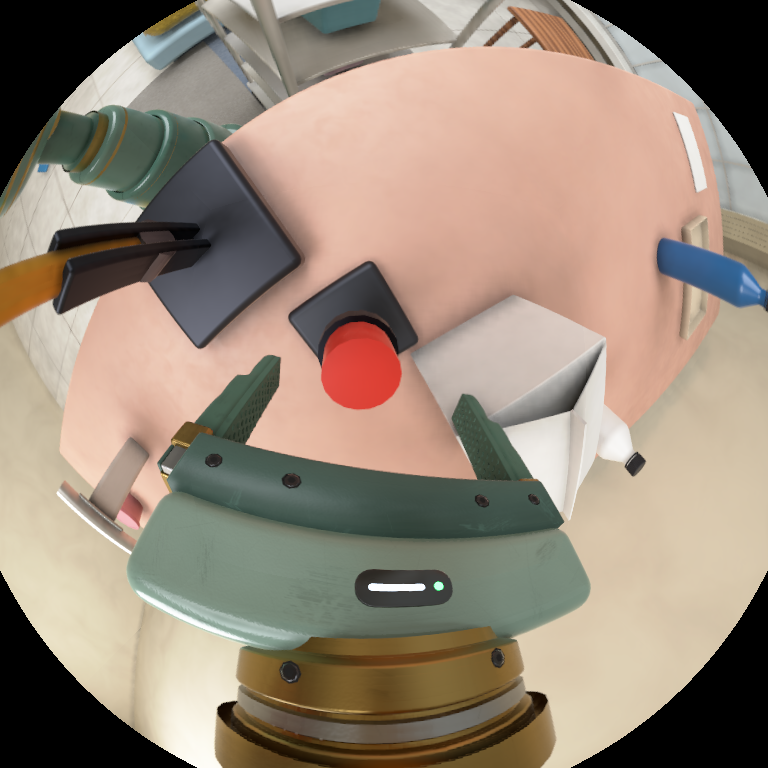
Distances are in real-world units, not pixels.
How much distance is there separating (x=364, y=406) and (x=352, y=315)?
0.212ft

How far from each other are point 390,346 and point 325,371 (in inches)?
1.72

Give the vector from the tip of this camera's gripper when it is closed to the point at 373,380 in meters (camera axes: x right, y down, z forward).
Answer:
(0.001, -0.006, 0.013)

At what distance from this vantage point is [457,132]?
0.158 m

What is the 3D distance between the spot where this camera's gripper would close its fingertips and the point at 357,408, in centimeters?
2.8

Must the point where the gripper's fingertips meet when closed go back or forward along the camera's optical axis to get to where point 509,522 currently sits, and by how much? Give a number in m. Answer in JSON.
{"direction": "back", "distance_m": 0.096}

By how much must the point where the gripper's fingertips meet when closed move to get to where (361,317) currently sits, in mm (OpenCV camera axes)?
(-9, -51, 26)

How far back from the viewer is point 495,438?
117mm

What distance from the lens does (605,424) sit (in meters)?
0.251

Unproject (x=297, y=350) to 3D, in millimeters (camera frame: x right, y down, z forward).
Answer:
(-90, -35, 255)

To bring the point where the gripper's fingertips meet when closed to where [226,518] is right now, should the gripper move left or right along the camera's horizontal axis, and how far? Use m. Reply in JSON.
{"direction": "left", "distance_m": 0.024}

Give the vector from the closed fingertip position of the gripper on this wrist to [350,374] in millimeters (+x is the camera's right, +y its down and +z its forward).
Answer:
(-14, -9, 8)

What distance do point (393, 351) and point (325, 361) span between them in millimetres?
42

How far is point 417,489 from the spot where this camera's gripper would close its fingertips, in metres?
0.095

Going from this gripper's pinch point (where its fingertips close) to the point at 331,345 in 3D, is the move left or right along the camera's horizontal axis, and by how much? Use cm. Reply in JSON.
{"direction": "left", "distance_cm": 2.6}

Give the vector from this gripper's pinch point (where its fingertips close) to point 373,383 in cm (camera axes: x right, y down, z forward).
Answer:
(0.1, -0.4, 1.4)

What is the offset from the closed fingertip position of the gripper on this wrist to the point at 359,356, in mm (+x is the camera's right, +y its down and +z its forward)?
(-8, -20, 3)

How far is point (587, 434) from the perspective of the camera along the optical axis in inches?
6.50

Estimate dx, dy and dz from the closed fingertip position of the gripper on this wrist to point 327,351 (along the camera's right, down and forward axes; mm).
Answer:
(-28, -24, 7)

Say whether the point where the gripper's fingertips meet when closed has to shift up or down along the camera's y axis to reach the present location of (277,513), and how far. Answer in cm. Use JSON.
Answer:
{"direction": "down", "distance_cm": 2.4}
